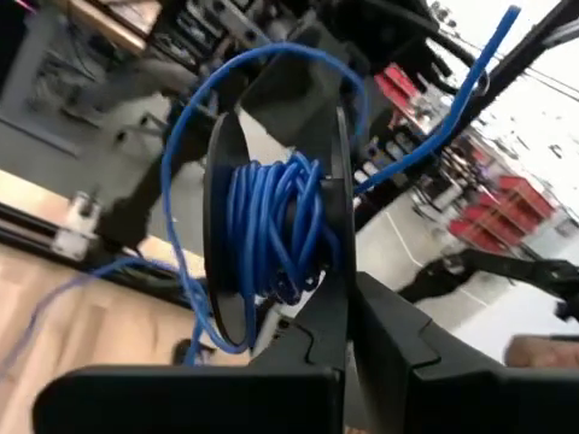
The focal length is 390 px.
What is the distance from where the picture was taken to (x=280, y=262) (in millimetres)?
113

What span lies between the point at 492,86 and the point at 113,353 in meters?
0.773

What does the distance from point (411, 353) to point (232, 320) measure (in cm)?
6.9

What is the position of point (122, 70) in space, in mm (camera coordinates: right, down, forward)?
(-980, -863, 2342)

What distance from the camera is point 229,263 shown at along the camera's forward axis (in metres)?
0.118

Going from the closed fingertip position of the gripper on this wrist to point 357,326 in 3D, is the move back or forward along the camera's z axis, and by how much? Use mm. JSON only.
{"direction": "back", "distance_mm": 20}

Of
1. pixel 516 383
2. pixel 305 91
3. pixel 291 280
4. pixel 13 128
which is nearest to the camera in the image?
pixel 516 383

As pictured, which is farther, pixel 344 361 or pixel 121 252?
pixel 121 252

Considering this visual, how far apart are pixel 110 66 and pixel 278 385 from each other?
2681 millimetres

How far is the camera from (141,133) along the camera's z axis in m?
2.588

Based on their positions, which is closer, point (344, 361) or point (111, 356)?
point (344, 361)

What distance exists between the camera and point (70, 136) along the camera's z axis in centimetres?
222.6

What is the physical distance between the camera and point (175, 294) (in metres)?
0.823

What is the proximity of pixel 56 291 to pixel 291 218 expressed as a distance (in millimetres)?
713

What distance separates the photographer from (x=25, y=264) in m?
0.690

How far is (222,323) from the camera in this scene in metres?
0.114

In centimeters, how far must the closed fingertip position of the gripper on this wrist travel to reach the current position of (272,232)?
2.6

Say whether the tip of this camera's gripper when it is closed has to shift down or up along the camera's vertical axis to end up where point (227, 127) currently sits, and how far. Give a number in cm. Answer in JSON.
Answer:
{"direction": "up", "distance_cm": 4.8}

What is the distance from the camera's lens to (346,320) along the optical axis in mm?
74

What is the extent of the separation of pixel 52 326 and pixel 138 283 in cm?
17.5

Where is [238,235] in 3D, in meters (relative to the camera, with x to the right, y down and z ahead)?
(-0.015, 0.006, 0.116)

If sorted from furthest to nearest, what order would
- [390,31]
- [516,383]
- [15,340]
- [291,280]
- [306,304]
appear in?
[15,340]
[390,31]
[291,280]
[306,304]
[516,383]

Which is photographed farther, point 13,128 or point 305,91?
point 13,128

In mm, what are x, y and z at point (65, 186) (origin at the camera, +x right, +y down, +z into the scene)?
(-1101, -151, 1972)

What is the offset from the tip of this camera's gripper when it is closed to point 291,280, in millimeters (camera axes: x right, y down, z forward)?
(-15, -2, 5)

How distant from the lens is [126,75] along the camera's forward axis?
2.351 m

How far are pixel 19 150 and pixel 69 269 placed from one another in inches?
60.54
